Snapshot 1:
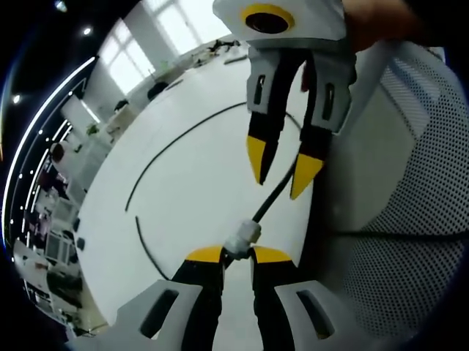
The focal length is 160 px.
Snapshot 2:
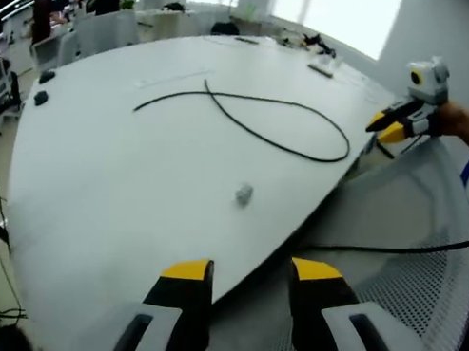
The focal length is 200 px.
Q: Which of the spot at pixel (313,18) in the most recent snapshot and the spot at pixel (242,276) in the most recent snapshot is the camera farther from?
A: I'd go with the spot at pixel (313,18) in the most recent snapshot.
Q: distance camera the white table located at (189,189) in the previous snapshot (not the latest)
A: It's 12.4 inches away.
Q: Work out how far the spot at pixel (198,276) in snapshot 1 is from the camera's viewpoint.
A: 2.7 inches, roughly.
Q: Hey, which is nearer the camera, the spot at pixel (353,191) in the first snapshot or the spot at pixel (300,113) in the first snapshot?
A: Pretty sure it's the spot at pixel (353,191) in the first snapshot.
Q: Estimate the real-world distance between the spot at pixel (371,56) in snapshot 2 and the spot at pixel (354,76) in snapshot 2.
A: Roughly 39.4 inches.
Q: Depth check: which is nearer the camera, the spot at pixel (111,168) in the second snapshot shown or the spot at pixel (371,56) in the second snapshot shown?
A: The spot at pixel (111,168) in the second snapshot shown is nearer the lens.
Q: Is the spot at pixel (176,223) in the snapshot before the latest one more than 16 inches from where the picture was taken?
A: no
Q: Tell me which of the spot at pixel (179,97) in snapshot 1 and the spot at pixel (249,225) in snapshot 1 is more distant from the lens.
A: The spot at pixel (179,97) in snapshot 1 is deeper.
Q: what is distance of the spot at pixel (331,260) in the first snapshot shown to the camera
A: Estimated at 5.9 inches.
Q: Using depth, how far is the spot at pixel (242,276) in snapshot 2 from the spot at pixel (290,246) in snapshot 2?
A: I get 4.1 inches.
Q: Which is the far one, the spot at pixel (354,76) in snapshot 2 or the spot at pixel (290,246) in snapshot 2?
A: The spot at pixel (354,76) in snapshot 2 is further away.
